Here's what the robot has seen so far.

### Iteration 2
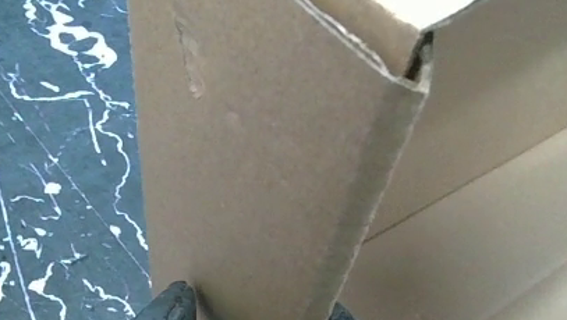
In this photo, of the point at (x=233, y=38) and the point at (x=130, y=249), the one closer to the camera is the point at (x=233, y=38).

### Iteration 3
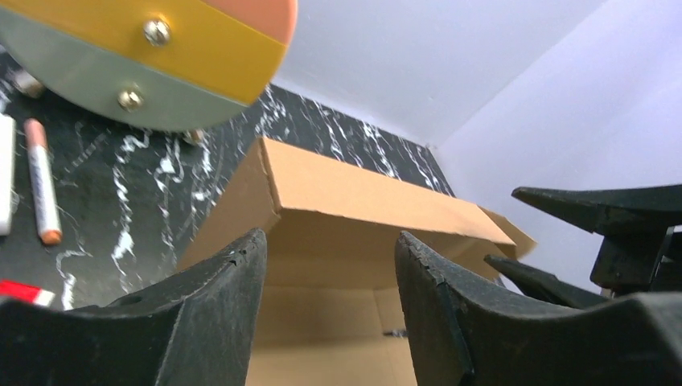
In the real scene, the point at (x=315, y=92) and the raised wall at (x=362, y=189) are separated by 0.505 m, point to point.
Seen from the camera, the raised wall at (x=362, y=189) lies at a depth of 0.242 m.
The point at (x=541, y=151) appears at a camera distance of 0.770 m.
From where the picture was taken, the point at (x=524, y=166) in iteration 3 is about 0.792 m away.
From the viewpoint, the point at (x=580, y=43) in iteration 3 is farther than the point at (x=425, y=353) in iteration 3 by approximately 0.648 m.
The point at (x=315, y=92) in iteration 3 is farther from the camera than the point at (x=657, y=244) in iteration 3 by 0.479 m.
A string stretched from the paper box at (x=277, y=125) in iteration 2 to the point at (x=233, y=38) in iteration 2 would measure 0.014 m.
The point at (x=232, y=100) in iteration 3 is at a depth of 0.367 m.
